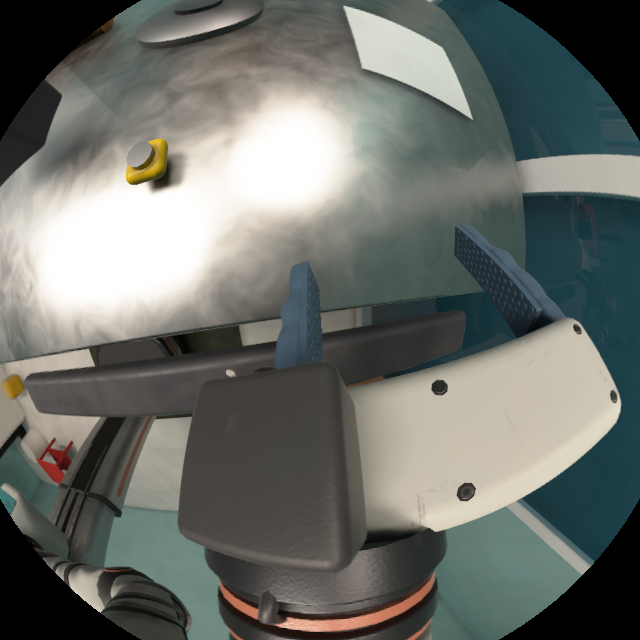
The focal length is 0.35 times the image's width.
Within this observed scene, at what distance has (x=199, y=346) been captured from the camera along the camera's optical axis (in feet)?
3.453

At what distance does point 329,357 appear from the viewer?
0.208m

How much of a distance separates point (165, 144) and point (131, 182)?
0.041m

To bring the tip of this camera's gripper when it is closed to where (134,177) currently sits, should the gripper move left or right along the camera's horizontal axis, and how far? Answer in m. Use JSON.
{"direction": "left", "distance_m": 0.144}

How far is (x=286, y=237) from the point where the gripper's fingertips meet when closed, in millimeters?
75

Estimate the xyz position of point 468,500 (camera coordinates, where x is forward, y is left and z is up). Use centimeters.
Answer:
(2.7, -3.0, -3.6)

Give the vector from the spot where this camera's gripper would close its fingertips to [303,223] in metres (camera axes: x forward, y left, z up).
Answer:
(0.054, 0.012, 0.060)

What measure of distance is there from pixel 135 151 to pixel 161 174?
0.109ft

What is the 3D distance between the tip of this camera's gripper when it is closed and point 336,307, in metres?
0.089

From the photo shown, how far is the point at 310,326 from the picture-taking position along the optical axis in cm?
9.5

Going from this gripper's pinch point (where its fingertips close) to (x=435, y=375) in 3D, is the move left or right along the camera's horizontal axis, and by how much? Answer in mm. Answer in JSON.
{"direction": "right", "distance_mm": 32}

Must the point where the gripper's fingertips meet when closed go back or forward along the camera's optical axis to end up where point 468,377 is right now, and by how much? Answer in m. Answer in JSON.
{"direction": "back", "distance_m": 0.089}

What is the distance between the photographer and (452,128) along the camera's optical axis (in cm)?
20.2

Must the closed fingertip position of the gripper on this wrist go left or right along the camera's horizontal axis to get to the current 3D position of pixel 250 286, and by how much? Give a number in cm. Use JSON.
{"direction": "left", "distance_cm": 5.9}

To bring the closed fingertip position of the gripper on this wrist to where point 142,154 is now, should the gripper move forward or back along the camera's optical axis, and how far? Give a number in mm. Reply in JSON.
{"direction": "back", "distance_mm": 40}

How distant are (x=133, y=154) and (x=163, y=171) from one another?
1.29 inches

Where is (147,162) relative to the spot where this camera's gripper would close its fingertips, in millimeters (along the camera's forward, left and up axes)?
(-34, 128, 92)

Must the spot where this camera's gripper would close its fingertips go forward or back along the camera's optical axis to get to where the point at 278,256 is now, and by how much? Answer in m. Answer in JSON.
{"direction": "forward", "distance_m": 0.055}

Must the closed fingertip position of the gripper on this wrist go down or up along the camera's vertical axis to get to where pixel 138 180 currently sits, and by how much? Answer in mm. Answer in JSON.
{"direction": "up", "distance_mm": 84}

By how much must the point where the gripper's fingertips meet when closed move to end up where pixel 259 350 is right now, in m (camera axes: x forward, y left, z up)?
(0.058, 0.051, -0.056)
